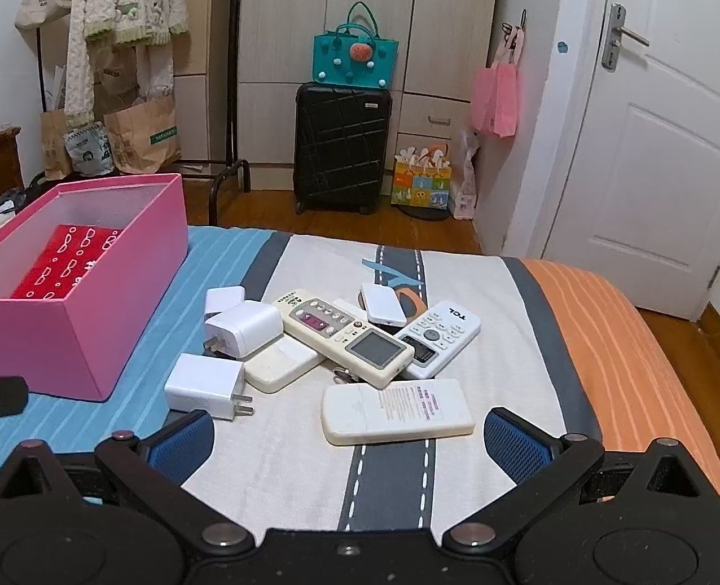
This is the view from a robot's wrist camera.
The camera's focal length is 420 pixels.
Query: Estimate, in the real 3D scene, the distance from the spot at (384, 256) to the striped bed seen at (466, 288). Use cm.
Result: 11.9 centimetres.
Query: How far from the spot at (22, 463) is the spot at (307, 199)? Use cm.
Result: 166.7 centimetres.
Query: What's the z-distance of the striped bed seen at (466, 288) from the camera? Use cm.
Result: 49.4 centimetres.
Query: Compute the depth of the spot at (307, 199) in camera coordinates. Use cm.
Result: 167.1 centimetres.
Query: depth from camera for the spot at (22, 463)
Use cm.
Result: 6.1 centimetres.
Query: What depth does the camera see the spot at (654, 227) at? Use cm.
Result: 124.0 centimetres.
Query: Does the spot at (384, 256) lie farther from the camera than the spot at (470, 330)? Reply YES or NO.
Result: YES.
